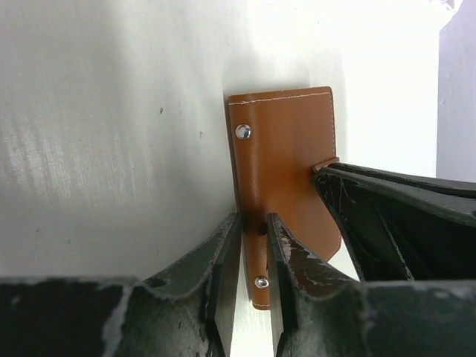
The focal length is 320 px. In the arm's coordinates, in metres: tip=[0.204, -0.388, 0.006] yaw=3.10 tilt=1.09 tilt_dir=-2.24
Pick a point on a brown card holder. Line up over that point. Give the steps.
Brown card holder: at (287, 117)
Spot straight below the gripper: (250, 219)
Offset right in the image ~ 0.020 m
Offset up in the image ~ 0.048 m
Image right, in the arm's axes = (cos(yaw), sin(yaw)) = (cos(3.10), sin(3.10)) = (-0.999, 0.042)
Image up, in the arm's axes = (-sin(yaw), cos(yaw)) = (-0.042, -0.999)
Move = offset right * image right + offset up * image up = 0.020 * (-0.999, 0.042) + 0.048 * (-0.042, -0.999) = (-0.022, -0.047) m
Goal = tip + move = (0.204, -0.388) + (-0.022, -0.047) = (0.182, -0.435) m
Distance to move = sqrt((-0.022)**2 + (-0.047)**2) = 0.052 m
Lined up to begin with (within 0.02 m)? 0.052 >= 0.02, so no
